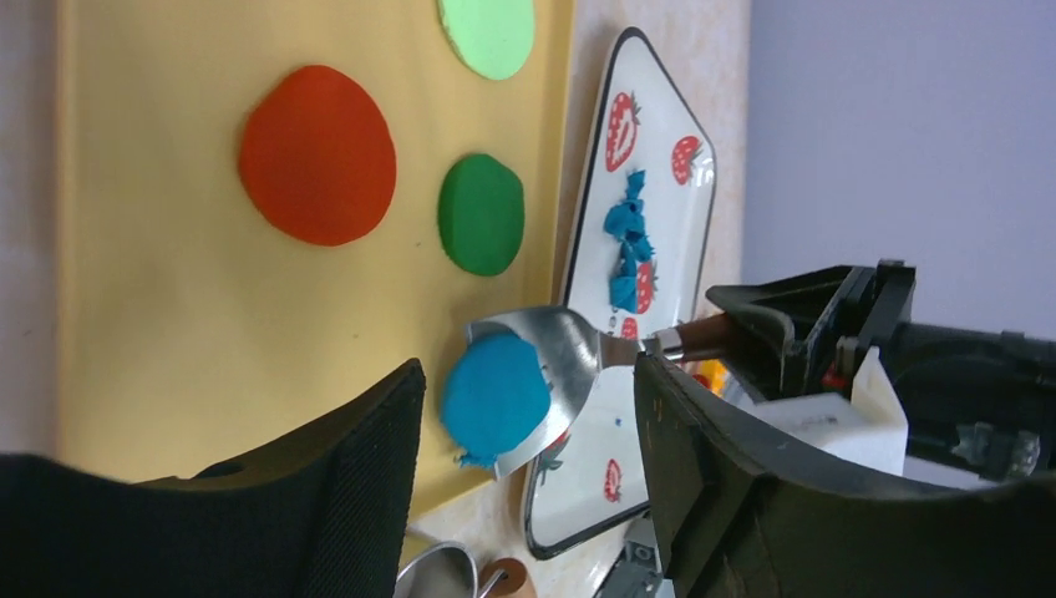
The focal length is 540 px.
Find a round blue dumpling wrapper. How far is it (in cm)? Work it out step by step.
Pixel: (496, 391)
Edge pixels: (452, 436), (536, 353)
Size in the image = √((536 - 452)² + (436 - 353)²) = 118 px
True size ≈ 5.6 cm
Depth = focal length · true size / size in the image = 540 · 5.6 / 118 = 25.6 cm
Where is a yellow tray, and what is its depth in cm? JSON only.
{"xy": [232, 327], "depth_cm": 17.1}
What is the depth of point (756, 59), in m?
0.715
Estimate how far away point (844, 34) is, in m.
0.656
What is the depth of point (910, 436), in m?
0.212
